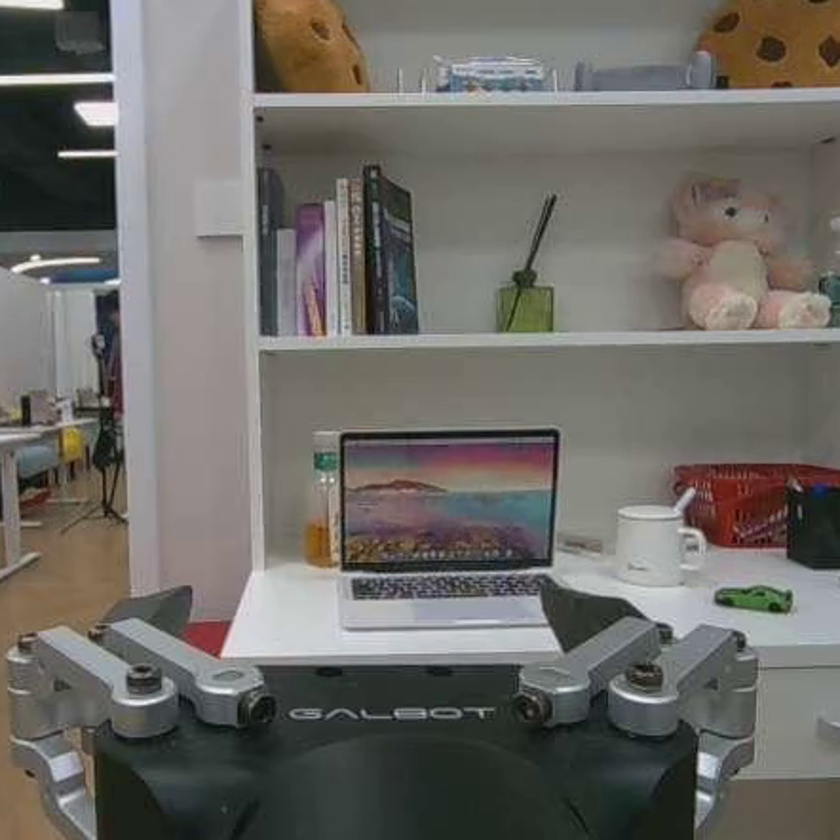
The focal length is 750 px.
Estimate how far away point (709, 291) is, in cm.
115.9
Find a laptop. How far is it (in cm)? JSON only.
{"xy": [447, 512], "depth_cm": 103.1}
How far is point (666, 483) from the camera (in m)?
1.347
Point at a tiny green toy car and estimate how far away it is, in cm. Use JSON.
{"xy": [772, 599], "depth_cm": 87.8}
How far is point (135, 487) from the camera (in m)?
1.345
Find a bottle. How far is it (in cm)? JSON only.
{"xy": [324, 483], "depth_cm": 111.5}
